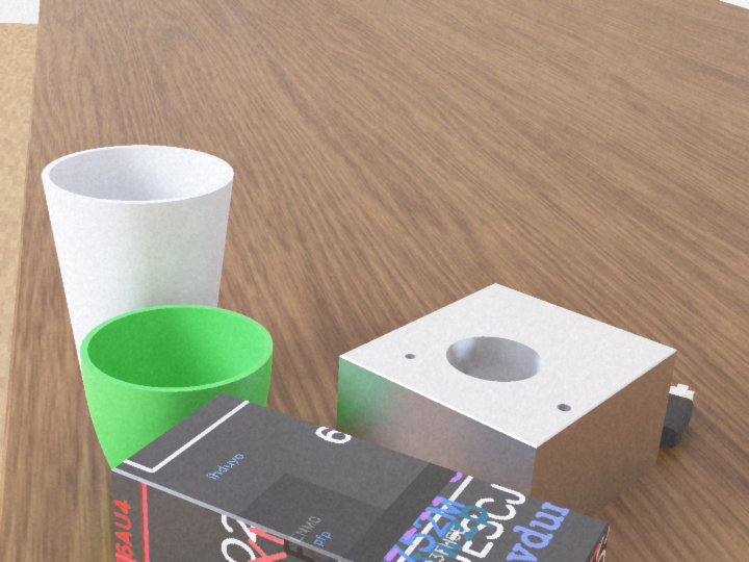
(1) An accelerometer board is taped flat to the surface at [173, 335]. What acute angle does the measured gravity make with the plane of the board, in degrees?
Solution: 5
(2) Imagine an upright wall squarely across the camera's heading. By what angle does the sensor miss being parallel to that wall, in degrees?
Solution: 23
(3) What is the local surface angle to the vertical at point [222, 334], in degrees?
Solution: 5
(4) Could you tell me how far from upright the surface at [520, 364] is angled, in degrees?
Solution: 0
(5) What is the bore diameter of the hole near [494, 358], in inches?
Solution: 1.6
